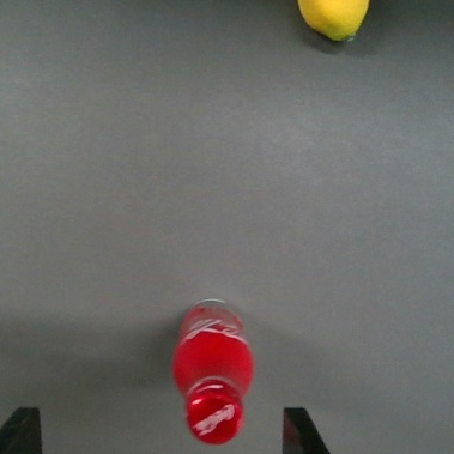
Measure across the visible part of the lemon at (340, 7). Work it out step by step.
Real size ≈ 5.2 cm
Endpoints: (298, 7), (368, 7)
Apparent size = 368 - 298 = 70 px
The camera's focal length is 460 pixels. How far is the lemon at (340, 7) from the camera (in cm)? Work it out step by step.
Distance = focal length × real size / apparent size = 460 × 5.2 / 70 = 34.2 cm
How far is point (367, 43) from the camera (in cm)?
38.0
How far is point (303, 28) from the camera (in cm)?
38.0
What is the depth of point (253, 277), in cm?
39.6
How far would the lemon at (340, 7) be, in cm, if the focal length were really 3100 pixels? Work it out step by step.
Distance = focal length × real size / apparent size = 3100 × 5.2 / 70 = 230.3 cm
